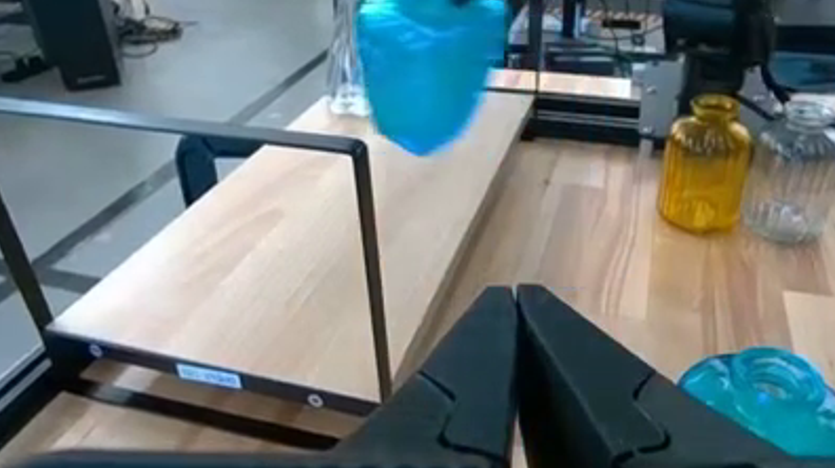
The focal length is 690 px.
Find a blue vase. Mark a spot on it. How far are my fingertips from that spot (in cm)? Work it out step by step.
Where the fingertips would meet: pixel (521, 319), depth ≈ 11.0 cm
Blue vase: pixel (433, 43), depth ≈ 37.4 cm
Forward = object depth - fingertip depth = 37.4 - 11.0 = 26.4 cm
Right of the fingertips ≈ -2.4 cm
Down from the fingertips ≈ -10.5 cm
Distance = √(forward² + right² + down²) = √(26.4² + (-2.4)² + (-10.5)²) = 28.5 cm
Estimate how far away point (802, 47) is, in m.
1.95
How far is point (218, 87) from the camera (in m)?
3.22
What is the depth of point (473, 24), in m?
0.38
